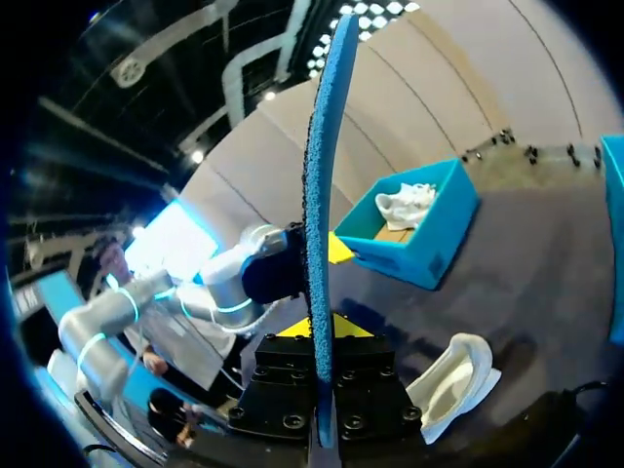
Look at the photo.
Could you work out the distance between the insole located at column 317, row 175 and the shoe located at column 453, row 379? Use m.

0.32 metres

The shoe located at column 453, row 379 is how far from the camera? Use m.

0.20 metres

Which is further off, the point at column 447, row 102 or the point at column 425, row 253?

the point at column 447, row 102

